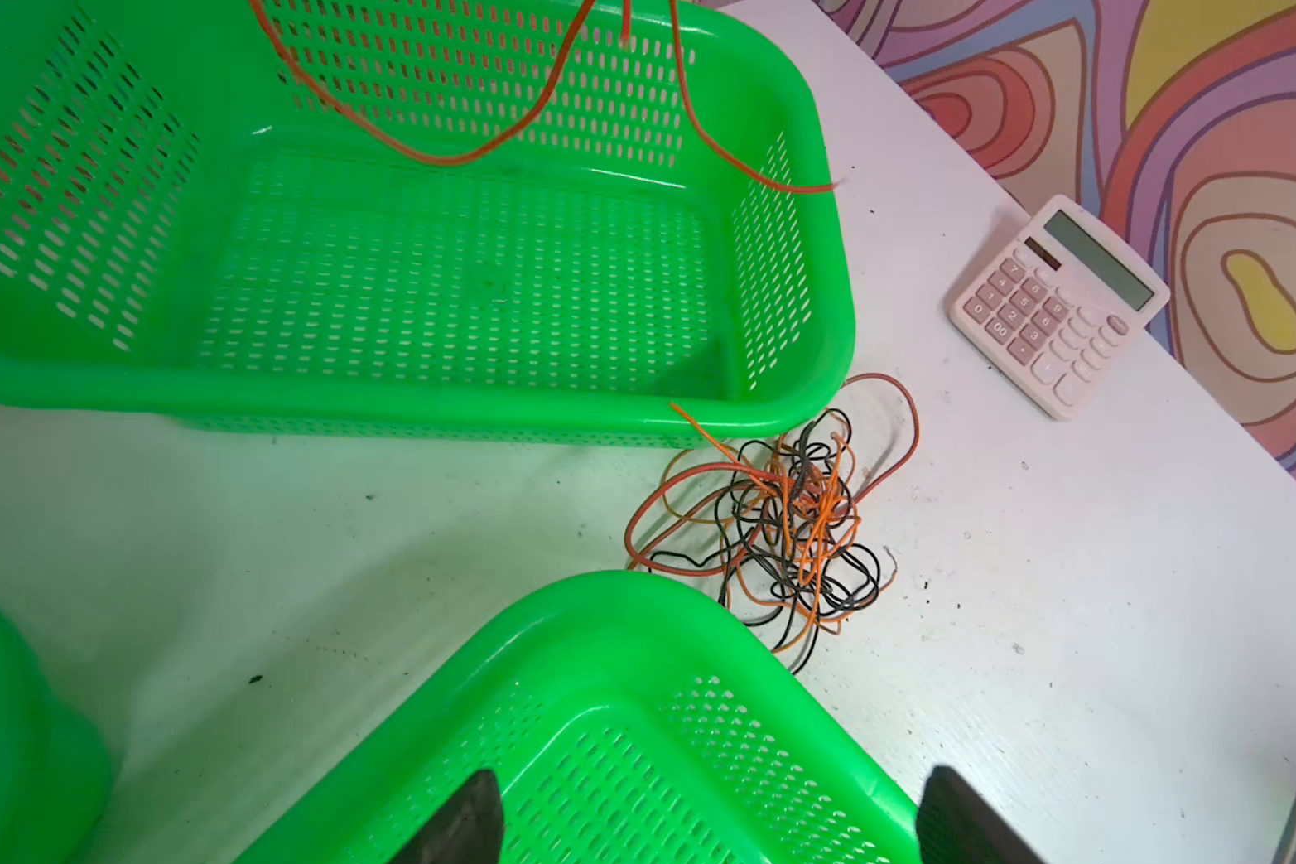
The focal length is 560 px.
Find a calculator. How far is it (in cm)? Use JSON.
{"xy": [1052, 311], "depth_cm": 42.7}
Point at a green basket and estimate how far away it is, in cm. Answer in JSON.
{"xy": [180, 249], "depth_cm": 29.4}
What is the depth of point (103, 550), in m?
0.252
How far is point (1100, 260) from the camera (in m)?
0.441
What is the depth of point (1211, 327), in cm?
49.9
